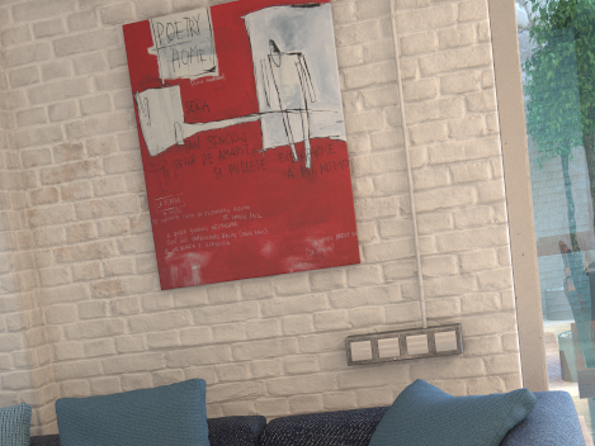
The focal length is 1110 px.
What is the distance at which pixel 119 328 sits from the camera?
4.19 metres

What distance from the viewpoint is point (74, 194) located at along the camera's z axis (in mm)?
4209

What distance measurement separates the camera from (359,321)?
4.02m

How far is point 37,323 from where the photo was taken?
13.7ft

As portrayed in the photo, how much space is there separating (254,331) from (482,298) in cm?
82

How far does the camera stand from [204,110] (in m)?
4.07

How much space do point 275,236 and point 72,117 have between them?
2.92 ft

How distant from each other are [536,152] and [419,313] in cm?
67

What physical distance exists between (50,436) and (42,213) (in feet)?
2.88

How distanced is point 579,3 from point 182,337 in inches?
69.4

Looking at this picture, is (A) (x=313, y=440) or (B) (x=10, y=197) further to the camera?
(B) (x=10, y=197)

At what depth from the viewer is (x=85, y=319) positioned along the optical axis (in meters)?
4.21

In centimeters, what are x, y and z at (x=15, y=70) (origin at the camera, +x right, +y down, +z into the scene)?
(-105, -57, 424)

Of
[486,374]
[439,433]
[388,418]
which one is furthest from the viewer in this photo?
[486,374]

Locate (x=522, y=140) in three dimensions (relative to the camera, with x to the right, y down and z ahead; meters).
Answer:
(0.75, -0.26, 3.94)

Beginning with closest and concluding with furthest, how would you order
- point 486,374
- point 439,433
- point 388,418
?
point 439,433
point 388,418
point 486,374

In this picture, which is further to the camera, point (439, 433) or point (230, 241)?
point (230, 241)

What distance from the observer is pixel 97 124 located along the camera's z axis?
4.19 metres

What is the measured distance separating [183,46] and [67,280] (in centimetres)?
96

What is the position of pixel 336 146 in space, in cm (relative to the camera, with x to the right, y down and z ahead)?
(13, -26, 399)

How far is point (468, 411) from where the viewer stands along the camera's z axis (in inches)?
126

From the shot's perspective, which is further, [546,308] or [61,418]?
[546,308]

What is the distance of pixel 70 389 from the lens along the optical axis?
4.23 metres
